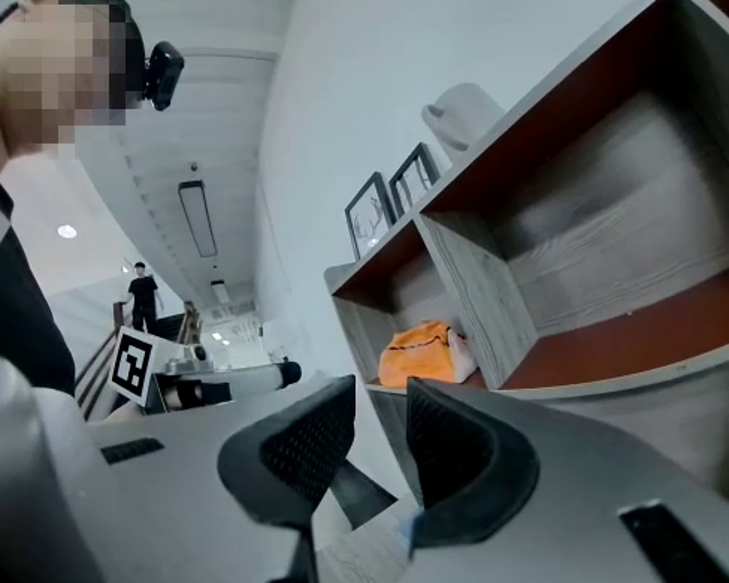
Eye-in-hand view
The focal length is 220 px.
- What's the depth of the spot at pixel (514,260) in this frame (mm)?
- 269 mm
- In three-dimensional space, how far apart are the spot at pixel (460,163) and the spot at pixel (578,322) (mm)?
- 239 mm
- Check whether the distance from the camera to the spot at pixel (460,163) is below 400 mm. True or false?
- True
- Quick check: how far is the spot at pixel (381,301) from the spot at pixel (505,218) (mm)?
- 337 mm
